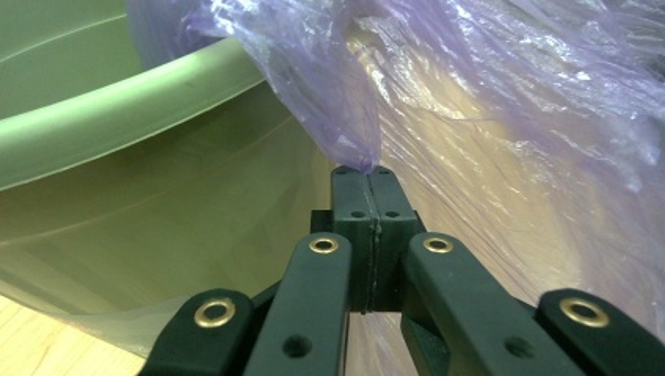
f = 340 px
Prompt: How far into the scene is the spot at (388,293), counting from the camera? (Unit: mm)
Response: Approximately 89 millimeters.

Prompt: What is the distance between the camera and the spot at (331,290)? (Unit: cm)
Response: Approximately 6 centimeters.

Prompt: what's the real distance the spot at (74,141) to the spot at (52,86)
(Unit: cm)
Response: Approximately 20 centimeters.

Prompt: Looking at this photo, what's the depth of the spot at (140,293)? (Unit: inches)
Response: Approximately 5 inches.

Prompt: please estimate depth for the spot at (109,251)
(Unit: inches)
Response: Approximately 4 inches.

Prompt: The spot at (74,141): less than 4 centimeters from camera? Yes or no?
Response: No.

